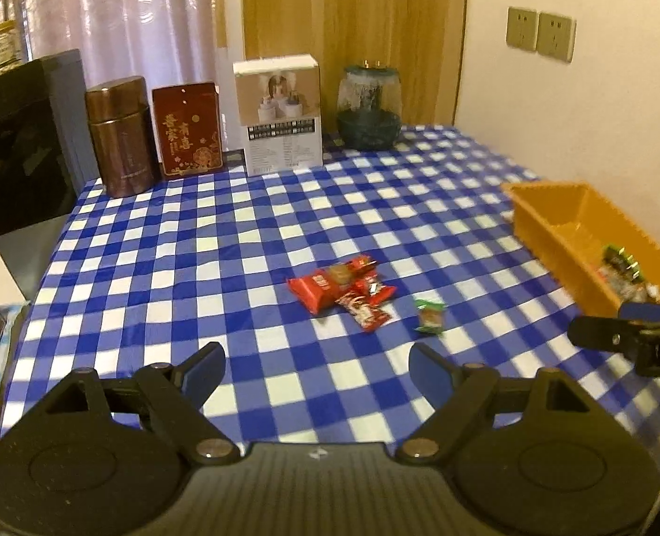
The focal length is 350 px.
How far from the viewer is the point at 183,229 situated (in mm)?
439

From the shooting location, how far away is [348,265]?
0.37 m

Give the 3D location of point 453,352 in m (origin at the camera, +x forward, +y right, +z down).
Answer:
(0.299, 0.112, 0.077)

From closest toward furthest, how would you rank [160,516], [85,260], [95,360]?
1. [160,516]
2. [95,360]
3. [85,260]

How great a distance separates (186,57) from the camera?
3.677 ft

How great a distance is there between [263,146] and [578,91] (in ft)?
1.86

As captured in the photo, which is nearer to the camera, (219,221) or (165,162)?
(219,221)

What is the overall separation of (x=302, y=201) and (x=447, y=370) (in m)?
0.42

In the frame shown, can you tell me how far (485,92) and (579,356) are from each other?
2.031ft

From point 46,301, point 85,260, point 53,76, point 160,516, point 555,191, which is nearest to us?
point 160,516

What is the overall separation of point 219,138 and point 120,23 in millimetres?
1051

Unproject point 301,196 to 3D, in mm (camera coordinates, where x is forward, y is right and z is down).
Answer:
(509, -42, -106)

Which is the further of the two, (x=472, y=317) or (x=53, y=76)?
(x=53, y=76)

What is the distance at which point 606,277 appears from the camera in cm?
33.7

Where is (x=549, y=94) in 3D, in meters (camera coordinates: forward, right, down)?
(0.501, 0.415, -0.320)

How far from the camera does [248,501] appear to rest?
0.05 m

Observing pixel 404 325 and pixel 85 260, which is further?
pixel 85 260

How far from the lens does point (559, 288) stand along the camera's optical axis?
1.177 ft

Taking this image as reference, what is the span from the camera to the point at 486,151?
2.208 feet

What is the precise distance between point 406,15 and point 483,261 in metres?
0.55

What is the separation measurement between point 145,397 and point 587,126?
0.68 metres

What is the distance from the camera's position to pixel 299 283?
0.33m

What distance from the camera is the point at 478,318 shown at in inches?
12.94
